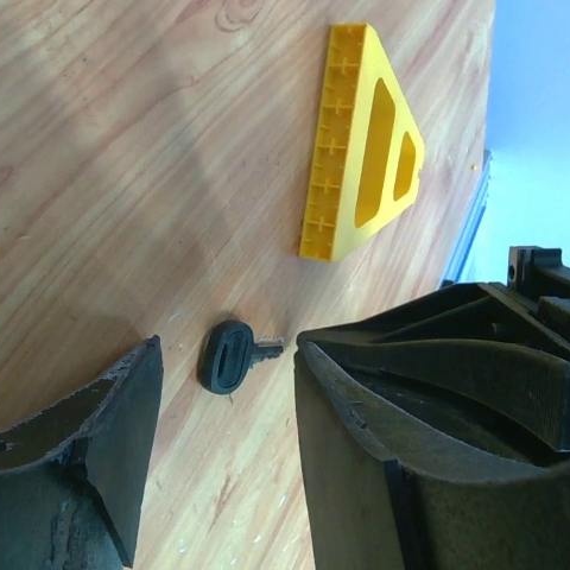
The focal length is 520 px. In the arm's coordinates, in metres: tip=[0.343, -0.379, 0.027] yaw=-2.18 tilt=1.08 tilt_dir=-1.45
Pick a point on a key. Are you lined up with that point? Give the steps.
Key: at (233, 350)
Going straight down, the gripper lands at: (172, 335)
Gap right in the image ≈ 0.026 m
Gap up in the image ≈ -0.012 m
Image right, in the arm's axes = (cos(yaw), sin(yaw)) = (cos(-2.18), sin(-2.18)) = (-0.572, -0.820)
Image up, in the arm's axes = (-sin(yaw), cos(yaw)) = (0.820, -0.572)
Move = gap right × image right + gap up × image up = 0.026 × (-0.572, -0.820) + (-0.012) × (0.820, -0.572) = (-0.025, -0.014) m
Goal = tip + move = (0.343, -0.379) + (-0.025, -0.014) = (0.318, -0.393) m
Length of the move = √((-0.025)² + (-0.014)²) = 0.029 m
Lined up (within 0.02 m)? 0.029 ≥ 0.02, so no
